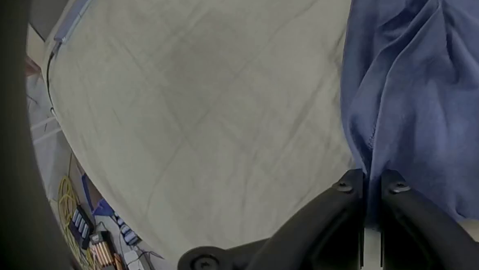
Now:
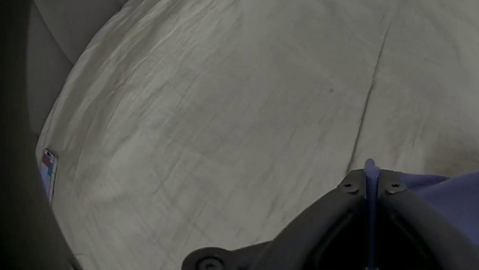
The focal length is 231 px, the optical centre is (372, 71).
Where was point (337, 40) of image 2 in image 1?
out of view
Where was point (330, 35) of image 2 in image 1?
out of view
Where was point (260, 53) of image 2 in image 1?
out of view
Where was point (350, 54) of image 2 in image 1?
out of view
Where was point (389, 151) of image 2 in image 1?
out of view
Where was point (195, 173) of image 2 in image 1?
out of view
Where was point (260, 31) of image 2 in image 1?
out of view
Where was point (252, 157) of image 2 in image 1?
out of view
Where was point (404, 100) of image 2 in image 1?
out of view
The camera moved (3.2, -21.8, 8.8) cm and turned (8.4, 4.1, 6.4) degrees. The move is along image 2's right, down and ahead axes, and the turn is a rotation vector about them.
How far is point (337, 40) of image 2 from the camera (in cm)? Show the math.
In image 1: out of view, so can't triangulate
Estimated depth ≈ 27.7 cm
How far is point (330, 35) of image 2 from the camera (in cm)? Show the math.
In image 1: out of view, so can't triangulate
Estimated depth ≈ 28.1 cm
